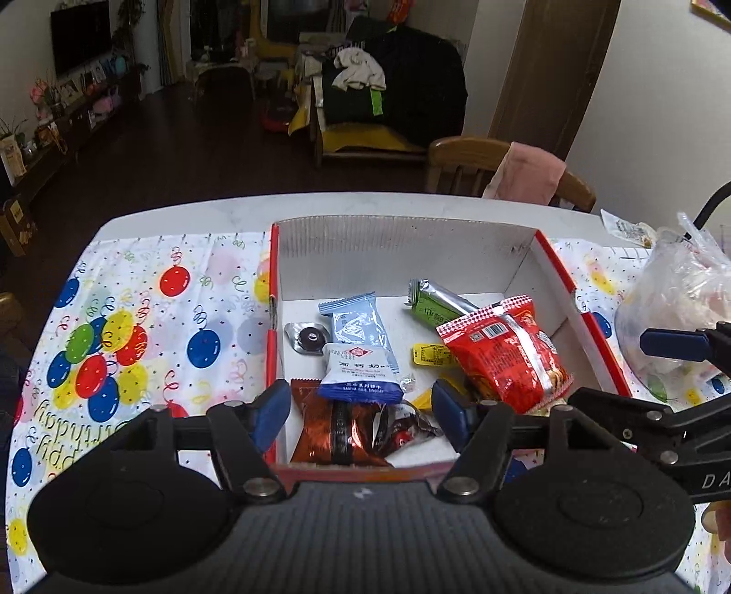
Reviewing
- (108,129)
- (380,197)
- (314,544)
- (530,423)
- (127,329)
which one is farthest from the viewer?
(108,129)

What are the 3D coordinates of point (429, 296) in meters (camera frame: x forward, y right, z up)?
(0.340, 0.068, 0.008)

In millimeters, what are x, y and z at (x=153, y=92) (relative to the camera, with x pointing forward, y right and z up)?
(3088, -2621, 2662)

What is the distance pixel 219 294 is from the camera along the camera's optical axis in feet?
1.211

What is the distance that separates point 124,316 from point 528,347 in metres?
0.427

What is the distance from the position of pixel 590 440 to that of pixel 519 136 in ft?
8.412

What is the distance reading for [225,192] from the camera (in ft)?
5.639

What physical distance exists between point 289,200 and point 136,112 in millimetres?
3678

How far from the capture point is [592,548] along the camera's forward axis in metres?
0.035

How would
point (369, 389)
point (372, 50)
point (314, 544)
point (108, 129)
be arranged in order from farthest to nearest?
point (108, 129) > point (372, 50) > point (369, 389) > point (314, 544)

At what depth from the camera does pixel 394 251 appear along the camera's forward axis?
1.126 feet

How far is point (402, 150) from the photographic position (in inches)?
75.33

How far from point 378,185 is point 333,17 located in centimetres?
335.9

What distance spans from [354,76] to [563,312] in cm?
168.2

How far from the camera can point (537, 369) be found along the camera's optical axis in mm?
257

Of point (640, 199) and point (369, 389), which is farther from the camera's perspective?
point (640, 199)

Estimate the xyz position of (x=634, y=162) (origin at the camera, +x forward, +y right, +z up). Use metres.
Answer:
(0.736, 0.846, 0.441)

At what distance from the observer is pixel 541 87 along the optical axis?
172.7 centimetres

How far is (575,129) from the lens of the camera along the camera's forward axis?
1.927 m

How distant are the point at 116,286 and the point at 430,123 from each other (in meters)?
1.803

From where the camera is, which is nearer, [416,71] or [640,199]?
[640,199]

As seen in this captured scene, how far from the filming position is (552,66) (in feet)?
5.236
